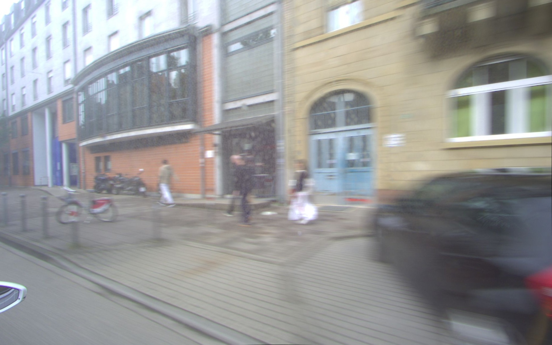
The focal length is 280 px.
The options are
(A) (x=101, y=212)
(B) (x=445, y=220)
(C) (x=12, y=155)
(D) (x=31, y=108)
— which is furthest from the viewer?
(C) (x=12, y=155)

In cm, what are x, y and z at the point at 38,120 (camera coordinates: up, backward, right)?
(535, -2716, -2290)

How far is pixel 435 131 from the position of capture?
719cm

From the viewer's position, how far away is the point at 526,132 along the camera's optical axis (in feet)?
21.2

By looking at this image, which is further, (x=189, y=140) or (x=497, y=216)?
(x=189, y=140)

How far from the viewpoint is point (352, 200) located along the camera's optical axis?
9.21m

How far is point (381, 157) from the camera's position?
27.6 feet

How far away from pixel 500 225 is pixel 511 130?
546 cm

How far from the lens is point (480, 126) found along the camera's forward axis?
22.6 feet

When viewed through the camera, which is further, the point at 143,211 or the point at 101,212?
the point at 143,211

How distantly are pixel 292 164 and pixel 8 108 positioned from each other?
127 ft

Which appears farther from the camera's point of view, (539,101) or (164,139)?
(164,139)

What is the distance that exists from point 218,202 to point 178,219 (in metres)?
1.71

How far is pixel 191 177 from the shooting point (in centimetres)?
1347

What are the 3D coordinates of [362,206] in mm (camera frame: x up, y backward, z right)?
(-894, -9006, 2733)

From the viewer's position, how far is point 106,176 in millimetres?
16503

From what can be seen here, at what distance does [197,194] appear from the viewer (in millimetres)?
13297

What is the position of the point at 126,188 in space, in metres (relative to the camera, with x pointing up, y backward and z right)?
(-0.59, -15.73, -8.32)

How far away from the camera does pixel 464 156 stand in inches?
270

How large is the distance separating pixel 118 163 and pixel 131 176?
173cm

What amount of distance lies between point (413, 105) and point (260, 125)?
488 centimetres

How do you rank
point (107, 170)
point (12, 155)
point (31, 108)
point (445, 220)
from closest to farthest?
point (445, 220), point (107, 170), point (31, 108), point (12, 155)

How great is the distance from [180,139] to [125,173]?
5675 millimetres
